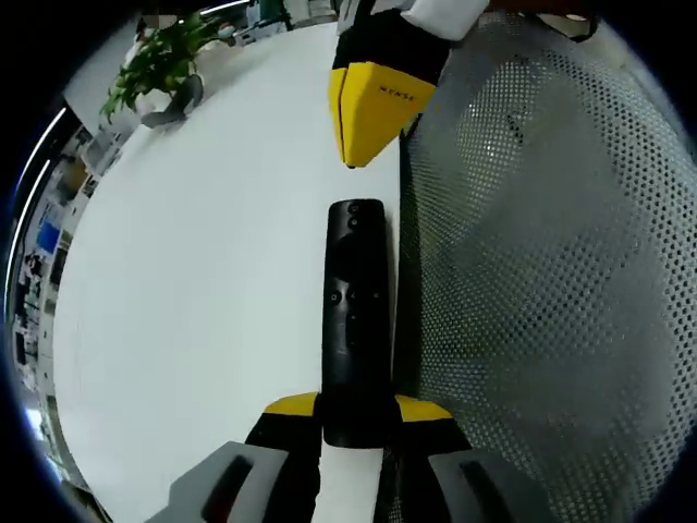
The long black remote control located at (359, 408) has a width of 3 cm.
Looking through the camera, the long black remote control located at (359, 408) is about 10 cm away.
